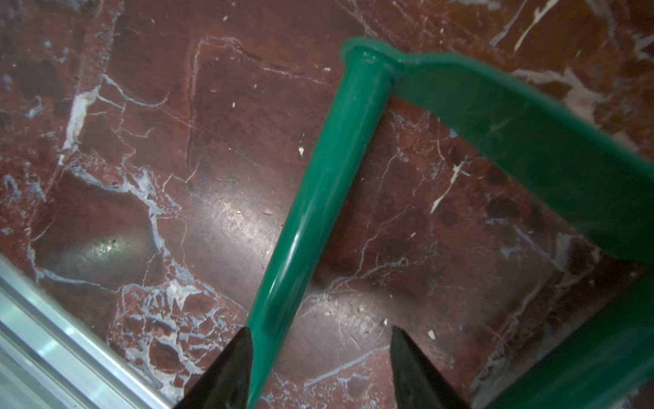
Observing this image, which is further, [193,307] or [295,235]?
[193,307]

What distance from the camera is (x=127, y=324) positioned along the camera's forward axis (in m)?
0.148

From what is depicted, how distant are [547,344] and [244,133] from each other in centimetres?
19.1

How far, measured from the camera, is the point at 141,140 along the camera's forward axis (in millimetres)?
133

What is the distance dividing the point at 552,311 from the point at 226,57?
0.210m

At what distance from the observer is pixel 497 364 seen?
4.98 inches

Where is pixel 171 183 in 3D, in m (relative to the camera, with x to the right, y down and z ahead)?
(-0.094, -0.012, 0.134)

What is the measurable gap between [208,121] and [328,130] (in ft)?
0.247

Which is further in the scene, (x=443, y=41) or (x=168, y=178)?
(x=168, y=178)

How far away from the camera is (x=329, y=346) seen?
5.30 inches

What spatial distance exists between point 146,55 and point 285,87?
0.084m

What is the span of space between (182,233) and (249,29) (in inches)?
4.49

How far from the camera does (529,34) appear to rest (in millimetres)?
109

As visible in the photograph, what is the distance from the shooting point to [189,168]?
0.433 feet

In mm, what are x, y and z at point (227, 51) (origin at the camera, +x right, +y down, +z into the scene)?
(-54, -77, 123)

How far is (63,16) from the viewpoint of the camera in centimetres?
13.0

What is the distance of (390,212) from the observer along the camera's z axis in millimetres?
123

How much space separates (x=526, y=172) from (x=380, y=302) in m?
0.094

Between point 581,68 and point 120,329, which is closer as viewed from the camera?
point 581,68

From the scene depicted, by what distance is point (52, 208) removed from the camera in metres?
0.145

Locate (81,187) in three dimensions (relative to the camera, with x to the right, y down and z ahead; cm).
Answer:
(-15.7, -1.0, 14.1)
